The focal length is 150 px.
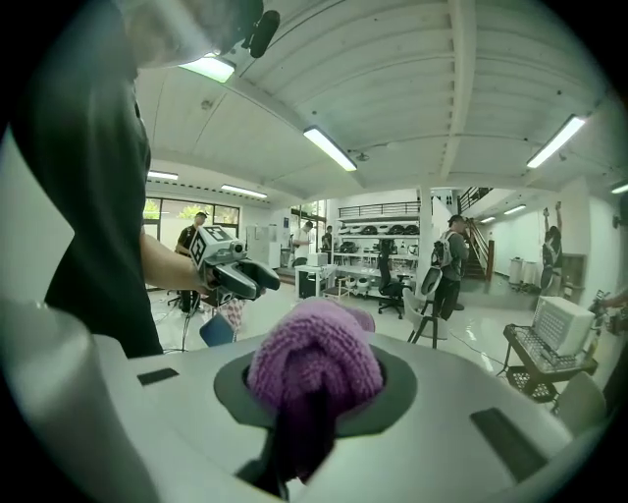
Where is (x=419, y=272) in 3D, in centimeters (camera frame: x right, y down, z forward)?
(224.3, 38.1, 285.8)

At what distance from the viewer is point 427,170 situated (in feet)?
8.810

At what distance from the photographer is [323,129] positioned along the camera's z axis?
1.871m

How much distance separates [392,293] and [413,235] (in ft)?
4.232

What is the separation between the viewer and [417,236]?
2751 millimetres

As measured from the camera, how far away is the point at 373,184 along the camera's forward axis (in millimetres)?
3667

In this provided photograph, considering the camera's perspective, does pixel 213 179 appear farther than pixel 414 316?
Yes

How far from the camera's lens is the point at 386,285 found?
9.099 feet

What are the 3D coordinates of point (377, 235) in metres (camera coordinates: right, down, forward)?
(1.365, -0.444, 3.187)

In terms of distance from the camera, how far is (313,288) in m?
3.228

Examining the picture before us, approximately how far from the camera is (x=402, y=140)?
1850 mm

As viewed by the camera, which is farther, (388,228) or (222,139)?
(388,228)

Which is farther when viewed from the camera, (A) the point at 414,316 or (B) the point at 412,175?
(B) the point at 412,175

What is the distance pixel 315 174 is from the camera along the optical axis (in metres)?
3.454

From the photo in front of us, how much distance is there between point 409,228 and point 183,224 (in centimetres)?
643.2

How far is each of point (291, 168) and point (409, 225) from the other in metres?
2.945

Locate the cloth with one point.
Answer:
(315,365)

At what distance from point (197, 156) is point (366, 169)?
3.638 m
